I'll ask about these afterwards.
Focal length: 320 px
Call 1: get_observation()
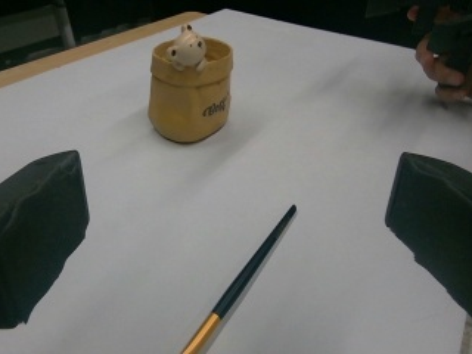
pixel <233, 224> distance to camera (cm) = 24
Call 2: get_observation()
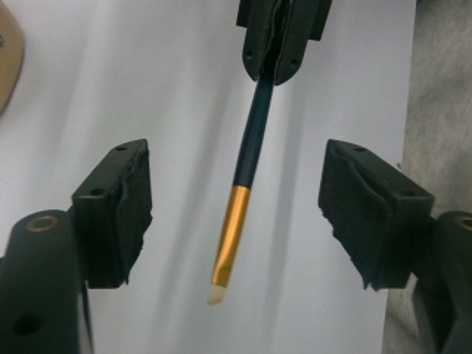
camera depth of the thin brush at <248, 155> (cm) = 13
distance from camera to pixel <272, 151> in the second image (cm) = 19
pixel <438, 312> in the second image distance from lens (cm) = 7
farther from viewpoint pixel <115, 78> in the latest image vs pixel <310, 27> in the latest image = pixel <115, 78> in the latest image
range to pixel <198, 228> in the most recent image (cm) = 18
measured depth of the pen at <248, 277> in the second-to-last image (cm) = 21
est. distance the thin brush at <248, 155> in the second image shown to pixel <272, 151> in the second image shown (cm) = 7
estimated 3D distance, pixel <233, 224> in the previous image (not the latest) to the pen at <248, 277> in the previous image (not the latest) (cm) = 5
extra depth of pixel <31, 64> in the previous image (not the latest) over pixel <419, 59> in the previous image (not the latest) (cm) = 10
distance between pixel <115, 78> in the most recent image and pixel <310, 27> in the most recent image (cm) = 12
